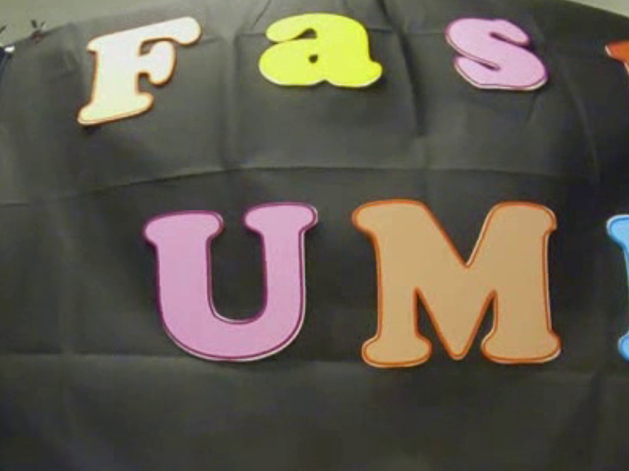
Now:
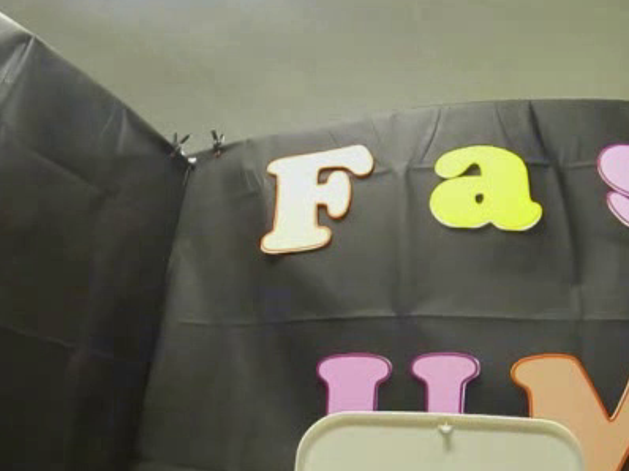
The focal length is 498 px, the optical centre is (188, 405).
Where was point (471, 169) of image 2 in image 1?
[306, 33]
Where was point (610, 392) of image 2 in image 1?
[464, 238]
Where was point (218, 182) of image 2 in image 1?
[36, 65]
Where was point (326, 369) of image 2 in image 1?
[153, 230]
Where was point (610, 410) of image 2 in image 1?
[465, 255]
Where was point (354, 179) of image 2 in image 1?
[179, 47]
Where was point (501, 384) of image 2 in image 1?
[343, 231]
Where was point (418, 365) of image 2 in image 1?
[251, 217]
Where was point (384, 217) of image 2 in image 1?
[211, 80]
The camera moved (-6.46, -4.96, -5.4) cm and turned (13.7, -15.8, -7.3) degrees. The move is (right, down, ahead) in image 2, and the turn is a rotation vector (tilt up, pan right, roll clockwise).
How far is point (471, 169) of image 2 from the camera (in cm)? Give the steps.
Match in image 1: (306, 33)
Lens distortion: too large to triangulate
Estimated depth ≈ 81.3 cm
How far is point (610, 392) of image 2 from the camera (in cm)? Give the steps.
Match in image 1: (464, 238)
Lens distortion: too large to triangulate
Estimated depth ≈ 62.0 cm
